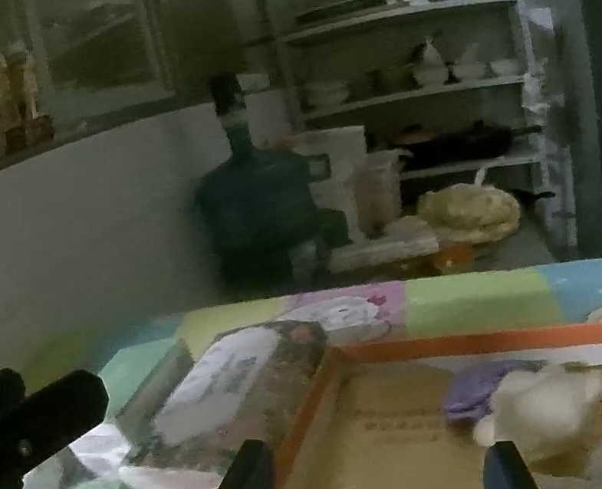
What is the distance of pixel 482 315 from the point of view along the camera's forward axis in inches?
14.08

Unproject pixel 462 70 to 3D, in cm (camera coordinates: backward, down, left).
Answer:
(-175.9, -72.9, -61.8)

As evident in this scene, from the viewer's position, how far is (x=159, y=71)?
47.82 inches

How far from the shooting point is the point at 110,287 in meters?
0.769

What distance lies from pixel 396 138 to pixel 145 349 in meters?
1.863

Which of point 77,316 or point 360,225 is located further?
point 360,225

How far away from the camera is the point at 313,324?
1.035 ft

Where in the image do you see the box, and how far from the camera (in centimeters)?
[547, 340], 25.6 centimeters

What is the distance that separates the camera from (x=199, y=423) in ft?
0.753

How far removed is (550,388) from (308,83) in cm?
195.5

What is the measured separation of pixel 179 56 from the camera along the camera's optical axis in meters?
1.325

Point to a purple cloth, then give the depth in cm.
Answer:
[474,394], 22.9 cm

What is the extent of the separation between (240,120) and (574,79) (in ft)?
4.710

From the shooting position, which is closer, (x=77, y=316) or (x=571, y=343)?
(x=571, y=343)

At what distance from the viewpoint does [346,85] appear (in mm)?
1924

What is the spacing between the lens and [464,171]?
1899 millimetres

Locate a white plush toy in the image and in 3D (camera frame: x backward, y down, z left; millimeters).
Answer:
(547, 402), at (-183, 69, -110)

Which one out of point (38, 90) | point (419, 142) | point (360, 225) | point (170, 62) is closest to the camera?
point (38, 90)

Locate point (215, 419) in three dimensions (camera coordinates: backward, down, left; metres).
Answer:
(-0.229, 0.088, 0.046)

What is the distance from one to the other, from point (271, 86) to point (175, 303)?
114.4 cm
